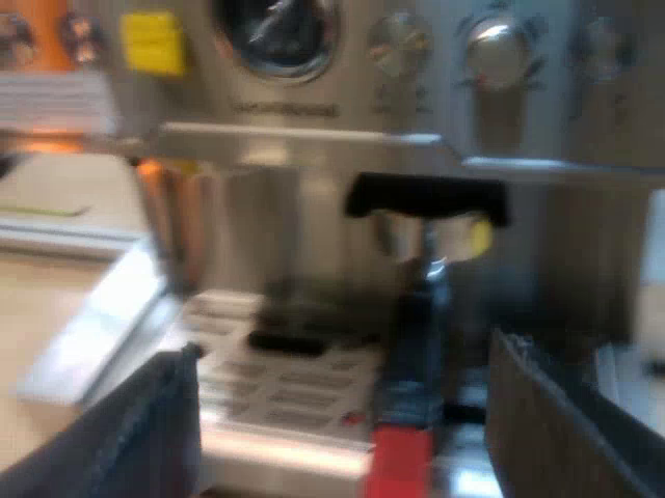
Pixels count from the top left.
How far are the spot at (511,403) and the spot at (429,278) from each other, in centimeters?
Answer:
20.4 cm.
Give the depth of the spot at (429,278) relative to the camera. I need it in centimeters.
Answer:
31.1 cm.
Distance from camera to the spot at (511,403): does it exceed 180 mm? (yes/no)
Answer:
No.
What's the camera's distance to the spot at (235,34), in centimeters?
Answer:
22.1 cm.
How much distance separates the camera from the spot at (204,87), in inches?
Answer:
9.2 in.
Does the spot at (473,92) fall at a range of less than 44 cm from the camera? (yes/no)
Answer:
Yes.
